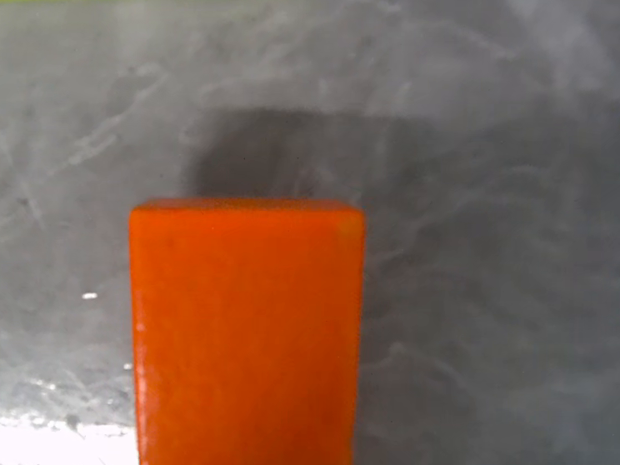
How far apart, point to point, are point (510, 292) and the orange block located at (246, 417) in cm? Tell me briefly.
Looks like 4.6 cm.

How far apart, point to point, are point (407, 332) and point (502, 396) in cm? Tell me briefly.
Looks like 1.8 cm.

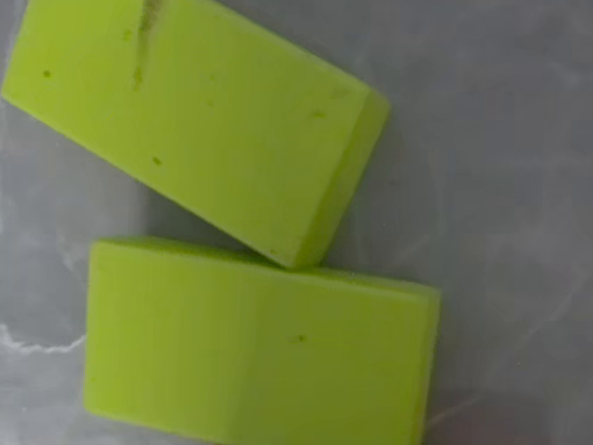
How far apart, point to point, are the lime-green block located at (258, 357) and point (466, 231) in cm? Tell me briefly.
Looks like 4.1 cm.

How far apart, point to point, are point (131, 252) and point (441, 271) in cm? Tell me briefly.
Looks like 5.5 cm.

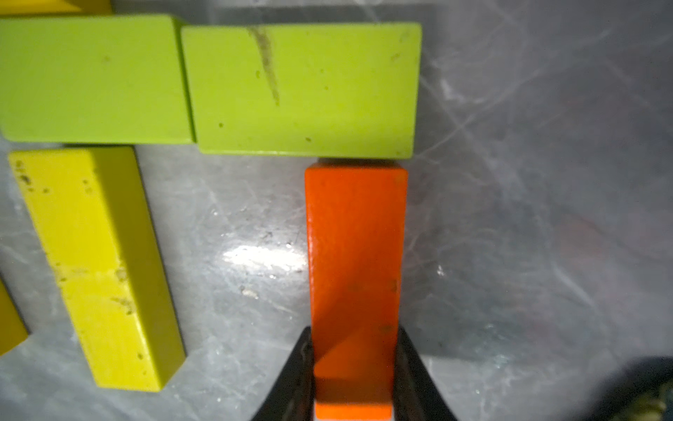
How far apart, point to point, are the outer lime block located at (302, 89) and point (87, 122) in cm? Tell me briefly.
Looks like 6.3 cm.

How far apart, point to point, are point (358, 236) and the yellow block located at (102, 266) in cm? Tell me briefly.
Looks like 8.9 cm.

